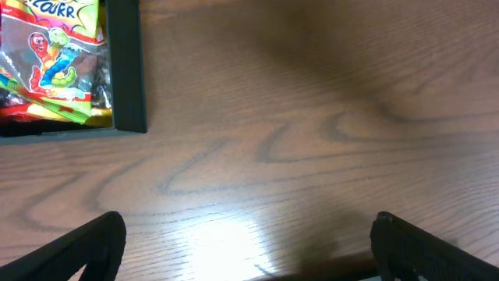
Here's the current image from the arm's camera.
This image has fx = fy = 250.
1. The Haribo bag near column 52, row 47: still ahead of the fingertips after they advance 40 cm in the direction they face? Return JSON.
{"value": false}
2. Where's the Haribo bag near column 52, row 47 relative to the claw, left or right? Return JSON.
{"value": "left"}
